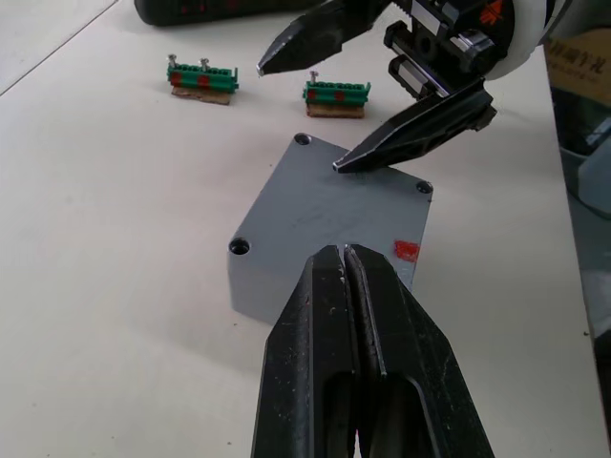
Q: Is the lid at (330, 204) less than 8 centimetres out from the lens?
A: No
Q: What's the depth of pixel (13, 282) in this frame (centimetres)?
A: 17.8
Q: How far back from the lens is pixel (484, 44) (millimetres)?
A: 152
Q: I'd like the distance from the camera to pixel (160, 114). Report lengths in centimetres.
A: 25.5
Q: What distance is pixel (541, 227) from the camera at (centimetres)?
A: 25.0
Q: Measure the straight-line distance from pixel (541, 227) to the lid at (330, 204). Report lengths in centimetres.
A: 17.3
